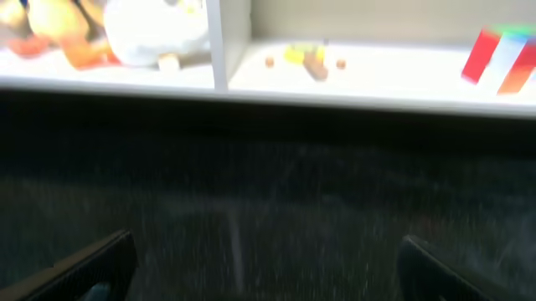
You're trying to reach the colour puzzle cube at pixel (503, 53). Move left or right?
right
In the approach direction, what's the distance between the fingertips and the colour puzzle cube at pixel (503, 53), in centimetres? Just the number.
19.5
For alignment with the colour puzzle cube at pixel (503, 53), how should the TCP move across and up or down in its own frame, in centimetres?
right by 21.4, up by 3.6
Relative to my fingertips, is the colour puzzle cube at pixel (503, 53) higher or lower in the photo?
higher
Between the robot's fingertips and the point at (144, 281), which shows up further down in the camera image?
the point at (144, 281)
